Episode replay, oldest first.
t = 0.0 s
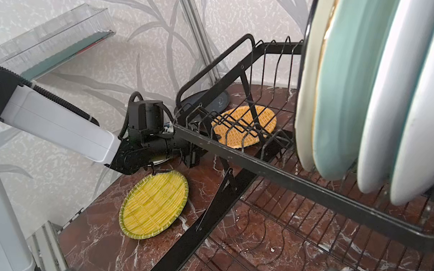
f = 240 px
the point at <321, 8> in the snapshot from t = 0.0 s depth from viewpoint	5.3 inches.
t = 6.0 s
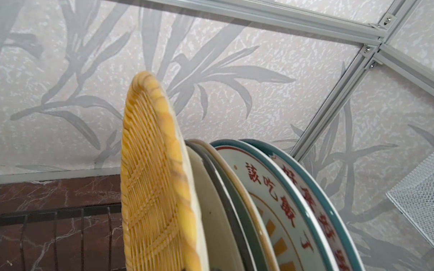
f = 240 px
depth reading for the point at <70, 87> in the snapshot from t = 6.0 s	16.9 inches.
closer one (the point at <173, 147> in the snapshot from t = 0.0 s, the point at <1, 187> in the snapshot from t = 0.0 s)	The point at <1, 187> in the snapshot from t = 0.0 s.
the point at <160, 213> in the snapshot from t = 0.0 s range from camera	21.2 inches.
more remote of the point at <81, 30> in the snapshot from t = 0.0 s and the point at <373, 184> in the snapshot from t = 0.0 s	The point at <81, 30> in the snapshot from t = 0.0 s.
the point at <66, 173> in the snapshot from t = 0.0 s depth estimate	27.0 inches.
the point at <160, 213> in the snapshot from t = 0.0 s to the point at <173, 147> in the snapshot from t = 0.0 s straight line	5.6 inches.
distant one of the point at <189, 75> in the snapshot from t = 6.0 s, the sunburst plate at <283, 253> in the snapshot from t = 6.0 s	The point at <189, 75> in the snapshot from t = 6.0 s.
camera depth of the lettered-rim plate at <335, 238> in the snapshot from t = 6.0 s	4.7 inches.
